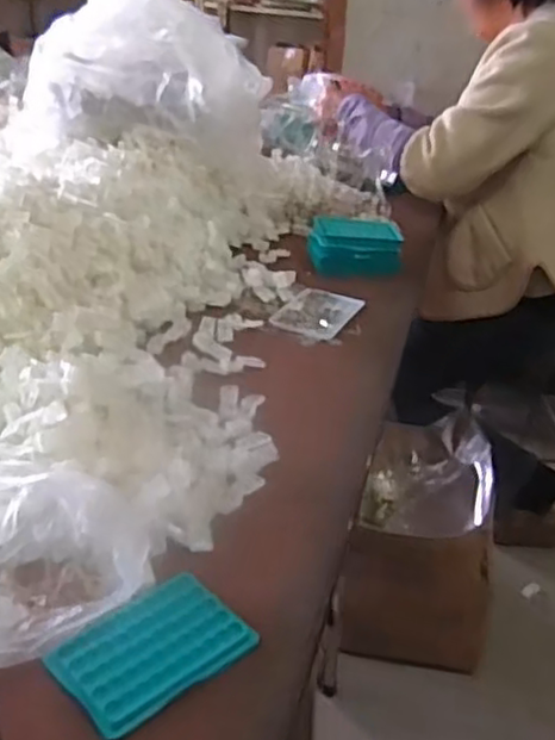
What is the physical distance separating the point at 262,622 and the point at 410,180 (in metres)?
1.03

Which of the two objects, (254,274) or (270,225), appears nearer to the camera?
(254,274)

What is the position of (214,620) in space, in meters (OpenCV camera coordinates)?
(-0.047, 0.188, 0.628)

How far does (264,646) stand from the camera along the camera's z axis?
0.62 metres

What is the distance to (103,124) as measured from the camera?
52.34 inches

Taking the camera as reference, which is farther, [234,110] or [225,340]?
[234,110]

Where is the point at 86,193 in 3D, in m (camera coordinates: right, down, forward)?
(-0.277, -0.257, 1.174)

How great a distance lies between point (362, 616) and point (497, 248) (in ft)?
2.39

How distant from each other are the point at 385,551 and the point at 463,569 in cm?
13.8

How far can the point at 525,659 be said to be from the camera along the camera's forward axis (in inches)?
60.94

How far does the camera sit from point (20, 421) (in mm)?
772

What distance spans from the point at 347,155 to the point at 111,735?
4.052 feet

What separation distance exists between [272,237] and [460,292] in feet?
1.41

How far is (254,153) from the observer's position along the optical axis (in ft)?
4.77

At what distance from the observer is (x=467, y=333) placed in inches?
68.18

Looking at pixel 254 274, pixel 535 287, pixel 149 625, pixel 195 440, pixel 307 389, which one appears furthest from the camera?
pixel 535 287

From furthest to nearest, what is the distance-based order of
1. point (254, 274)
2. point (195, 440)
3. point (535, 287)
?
point (535, 287), point (254, 274), point (195, 440)

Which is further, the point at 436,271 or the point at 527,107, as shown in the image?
the point at 436,271

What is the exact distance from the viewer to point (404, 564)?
52.53 inches

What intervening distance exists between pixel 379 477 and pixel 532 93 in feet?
2.53

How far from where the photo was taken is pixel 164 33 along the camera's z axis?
3.983ft

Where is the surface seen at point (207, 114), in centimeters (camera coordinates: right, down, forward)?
(-11.3, -41.5, 129.8)

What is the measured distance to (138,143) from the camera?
1336 mm
